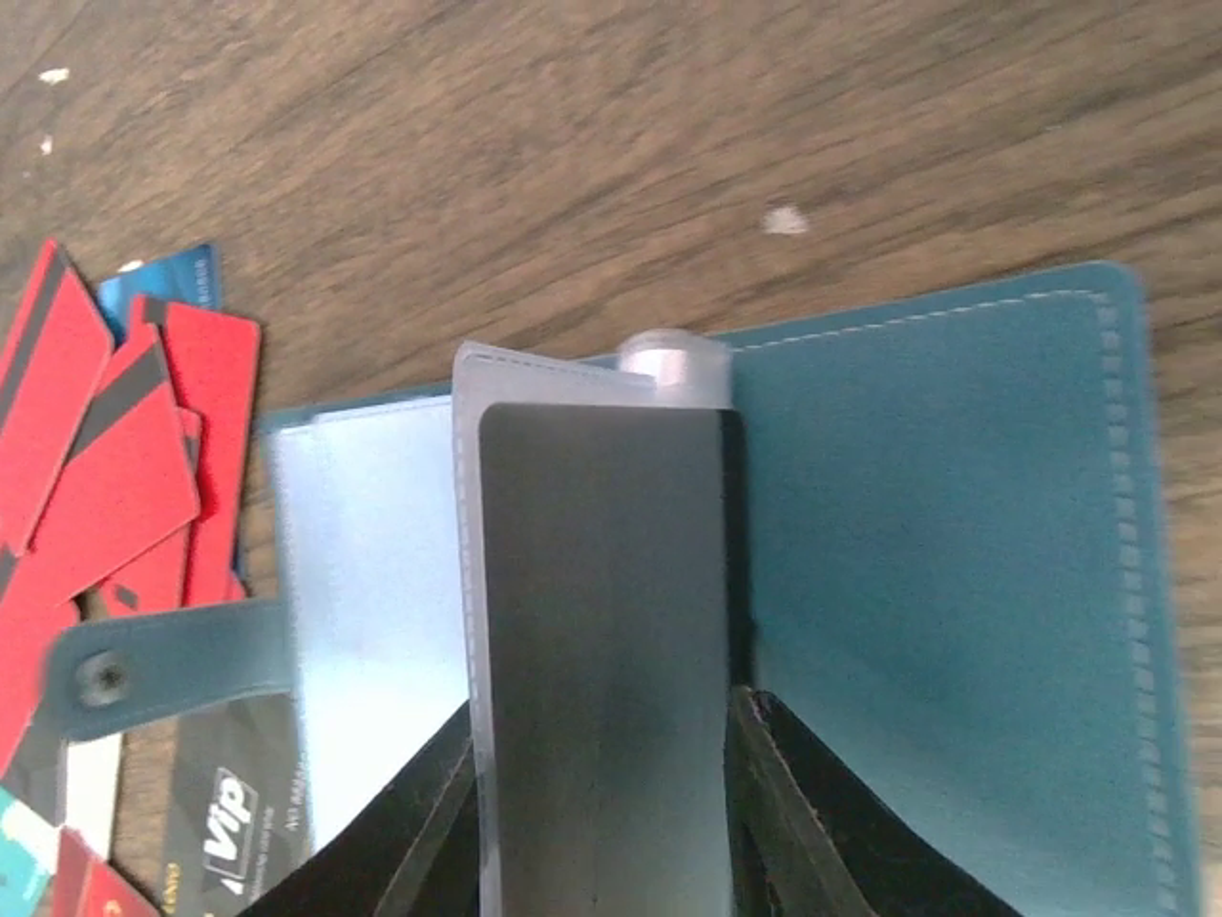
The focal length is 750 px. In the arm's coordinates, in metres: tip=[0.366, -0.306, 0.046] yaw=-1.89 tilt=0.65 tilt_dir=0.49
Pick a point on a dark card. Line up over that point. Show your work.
Dark card: at (235, 830)
Where the gripper would land: (623, 737)
Error right in the image ≈ -0.135 m
Error up in the image ≈ -0.058 m
Image right, in the arm's axes = (cos(yaw), sin(yaw)) = (cos(-1.89), sin(-1.89)) = (-0.314, -0.949)
Image up, in the arm's axes = (-sin(yaw), cos(yaw)) = (0.949, -0.314)
Move = error right × image right + error up × image up = -0.135 × (-0.314, -0.949) + (-0.058) × (0.949, -0.314) = (-0.013, 0.146) m
New position = tip + move = (0.366, -0.306) + (-0.013, 0.146) = (0.353, -0.160) m
Length of the move = √((-0.013)² + 0.146²) = 0.147 m
Lined up to begin with (within 0.02 m)? 0.147 ≥ 0.02, so no
